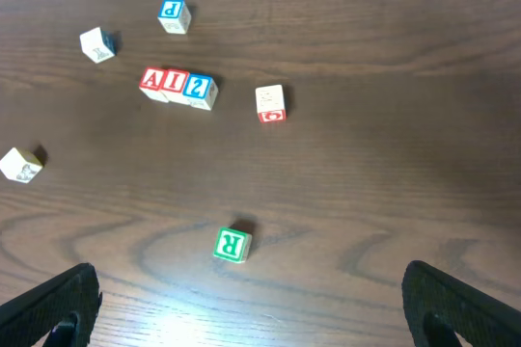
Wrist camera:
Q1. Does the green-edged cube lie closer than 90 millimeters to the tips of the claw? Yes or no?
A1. No.

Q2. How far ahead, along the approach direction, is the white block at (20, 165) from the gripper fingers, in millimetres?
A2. Roughly 283 millimeters.

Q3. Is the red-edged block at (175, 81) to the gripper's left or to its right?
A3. Left.

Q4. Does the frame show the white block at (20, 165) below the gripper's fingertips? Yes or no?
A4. No.

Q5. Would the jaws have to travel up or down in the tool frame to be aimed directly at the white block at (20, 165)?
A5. Down.

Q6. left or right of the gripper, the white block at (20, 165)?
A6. Left.

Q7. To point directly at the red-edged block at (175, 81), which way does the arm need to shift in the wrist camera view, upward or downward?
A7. Up.

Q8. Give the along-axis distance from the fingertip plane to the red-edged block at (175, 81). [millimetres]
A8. Roughly 314 millimeters.

